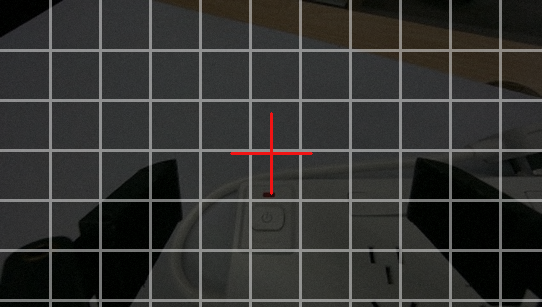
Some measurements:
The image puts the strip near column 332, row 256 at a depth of 13.4 centimetres.
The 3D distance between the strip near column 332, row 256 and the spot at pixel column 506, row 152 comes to 11.8 centimetres.
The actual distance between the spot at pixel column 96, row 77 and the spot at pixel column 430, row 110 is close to 31.0 centimetres.
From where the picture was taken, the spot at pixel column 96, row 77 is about 28.1 centimetres away.
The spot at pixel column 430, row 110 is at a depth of 20.8 centimetres.
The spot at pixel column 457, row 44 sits 27.7 centimetres from the camera.
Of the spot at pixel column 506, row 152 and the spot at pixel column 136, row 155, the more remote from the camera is the spot at pixel column 136, row 155.
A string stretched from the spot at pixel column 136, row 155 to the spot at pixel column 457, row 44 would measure 31.9 centimetres.
